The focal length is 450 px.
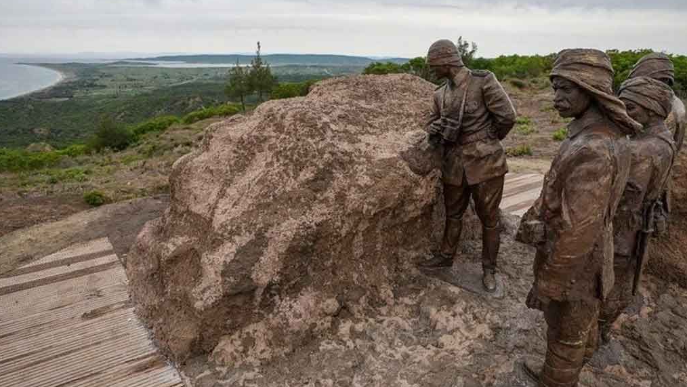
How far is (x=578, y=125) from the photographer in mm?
2526

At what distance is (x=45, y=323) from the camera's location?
16.6 ft

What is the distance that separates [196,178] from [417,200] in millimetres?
2477

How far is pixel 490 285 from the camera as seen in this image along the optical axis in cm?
455

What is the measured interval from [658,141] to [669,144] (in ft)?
0.33

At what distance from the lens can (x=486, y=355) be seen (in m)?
3.91

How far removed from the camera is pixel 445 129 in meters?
4.22

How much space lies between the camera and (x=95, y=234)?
24.8 feet

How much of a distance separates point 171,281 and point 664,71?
4.98 metres

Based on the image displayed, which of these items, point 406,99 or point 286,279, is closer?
point 286,279

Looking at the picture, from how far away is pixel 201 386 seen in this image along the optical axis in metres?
3.94

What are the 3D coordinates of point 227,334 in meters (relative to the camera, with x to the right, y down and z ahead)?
(-1.10, 1.33, 4.26)

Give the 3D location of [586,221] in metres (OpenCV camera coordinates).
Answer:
(1.29, 0.15, 2.38)

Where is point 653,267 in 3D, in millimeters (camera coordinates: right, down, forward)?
(3388, 804, 4897)

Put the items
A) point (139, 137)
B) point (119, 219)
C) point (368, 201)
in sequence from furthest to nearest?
point (139, 137) → point (119, 219) → point (368, 201)

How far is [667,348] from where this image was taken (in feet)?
13.3

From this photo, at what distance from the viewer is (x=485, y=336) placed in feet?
13.4

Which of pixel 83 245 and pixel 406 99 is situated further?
pixel 83 245

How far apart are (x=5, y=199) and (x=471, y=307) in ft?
37.2

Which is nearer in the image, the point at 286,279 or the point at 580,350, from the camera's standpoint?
the point at 580,350

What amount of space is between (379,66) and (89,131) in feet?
107

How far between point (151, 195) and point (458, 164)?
26.0 feet

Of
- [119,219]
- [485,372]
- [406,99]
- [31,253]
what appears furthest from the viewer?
[119,219]
